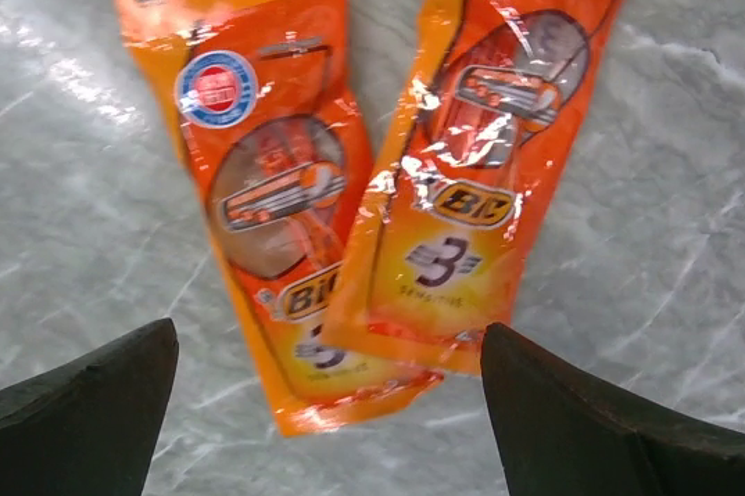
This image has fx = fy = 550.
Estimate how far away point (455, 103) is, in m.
0.18
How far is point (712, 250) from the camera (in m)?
0.22
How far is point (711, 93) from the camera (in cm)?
20.0
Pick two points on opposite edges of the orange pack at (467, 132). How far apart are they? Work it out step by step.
Real size ≈ 6.3 cm
Edges: (396, 111), (565, 162)
Size in pixels = √((565 - 396)² + (162 - 111)²) = 177 px
